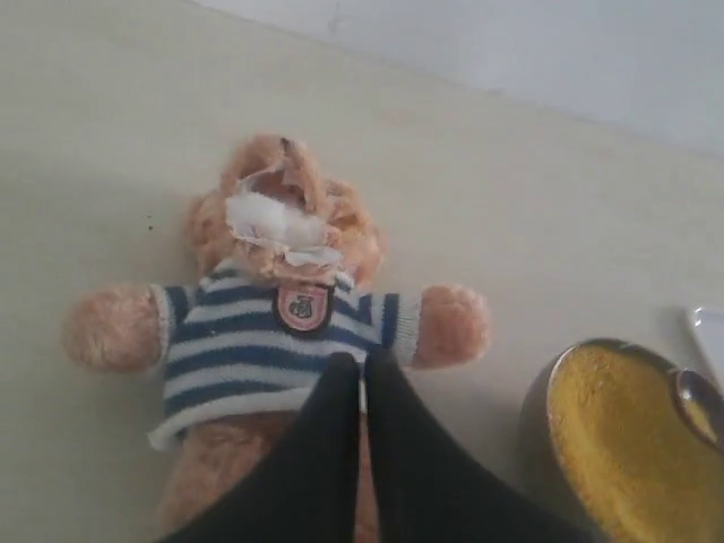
**I need to know: is the spot at pixel (x=186, y=301) nearer the camera than the spot at pixel (x=680, y=276) is?**
yes

**Which of the spot at pixel (x=498, y=369) and the spot at pixel (x=539, y=127) is at the greater distance from the camera? Reply in plain English.**
Farther: the spot at pixel (x=539, y=127)

**Please tell me the depth of the spot at pixel (x=242, y=416) as seen from the camera. Use mm. No need to be exact. Reply in plain English.**
261 mm from the camera.

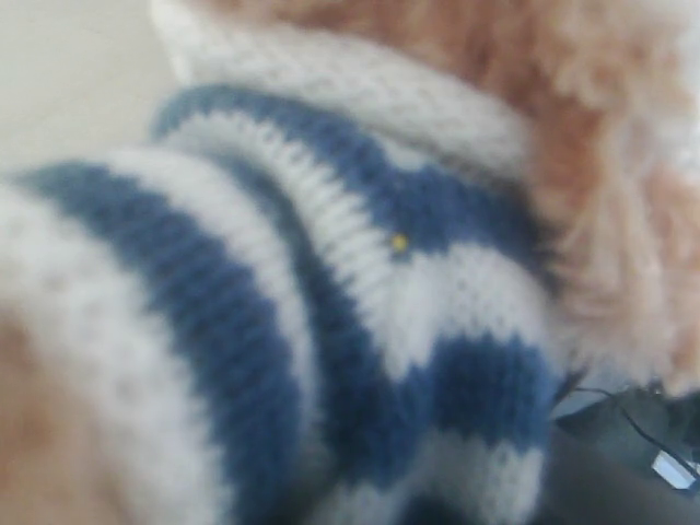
**I need to know: is the spot at pixel (x=50, y=70) nearer the camera than the spot at pixel (x=493, y=343) is?**
no

**Which of the spot at pixel (x=133, y=28) and the spot at pixel (x=479, y=261) is at the greater distance from the camera? Reply in plain English.**
Farther: the spot at pixel (x=133, y=28)

**Please tell me the depth of the spot at pixel (x=96, y=103) as seen from the camera. Use mm. No need to be exact. Reply in plain English.**
208 mm from the camera.

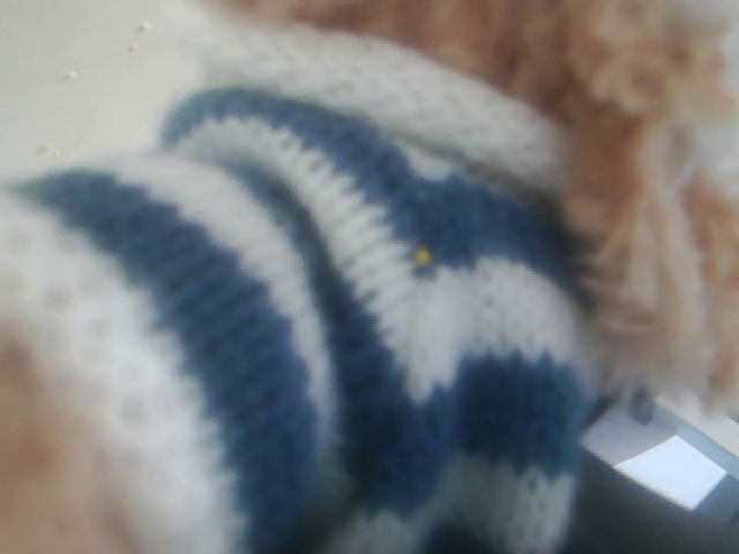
**I need to know: is the spot at pixel (x=680, y=423) nearer the camera than the spot at pixel (x=21, y=72) is?**
no

**Please tell me the depth of the spot at pixel (x=99, y=80) as seen from the camera. Use mm. No need to be exact. Reply in plain English.**
160 mm from the camera.

